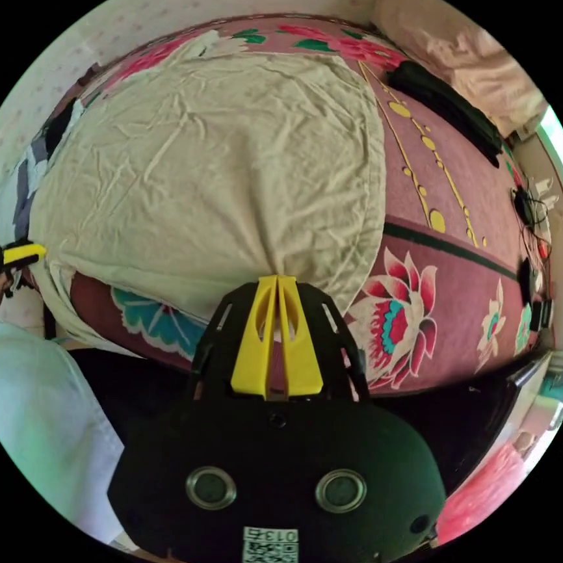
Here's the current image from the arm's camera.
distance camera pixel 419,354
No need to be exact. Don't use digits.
Twenty-two centimetres
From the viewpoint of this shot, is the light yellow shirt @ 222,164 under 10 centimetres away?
No
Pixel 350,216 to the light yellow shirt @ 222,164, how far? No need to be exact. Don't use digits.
Eighteen centimetres
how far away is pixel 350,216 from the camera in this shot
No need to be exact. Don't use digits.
Twenty-two centimetres
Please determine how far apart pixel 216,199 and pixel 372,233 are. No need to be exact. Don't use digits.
Twenty centimetres
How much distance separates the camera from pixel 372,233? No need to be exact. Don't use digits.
Twenty-two centimetres
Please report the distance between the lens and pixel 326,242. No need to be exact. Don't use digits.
Twenty-one centimetres
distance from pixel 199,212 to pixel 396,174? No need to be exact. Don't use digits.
Thirty centimetres
